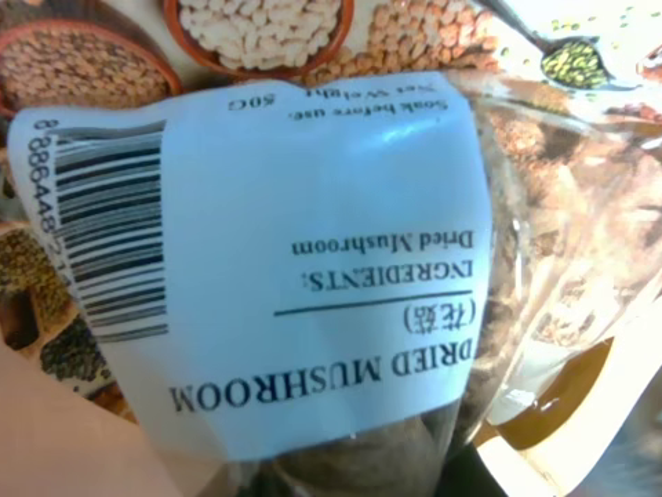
The estimated depth of the surface at column 24, row 416 from the camera is forty-three centimetres.
The depth at the surface at column 68, row 452 is forty-two centimetres.
Measured from the camera, the surface at column 22, row 459 is forty-two centimetres away.
The depth at the surface at column 32, row 465 is forty-two centimetres.
In this image, the depth of the surface at column 119, row 452 is roughly forty-two centimetres.
Along the camera's viewing axis, the surface at column 108, row 461 is forty-two centimetres out.
The surface at column 33, row 457 is at a depth of forty-two centimetres.
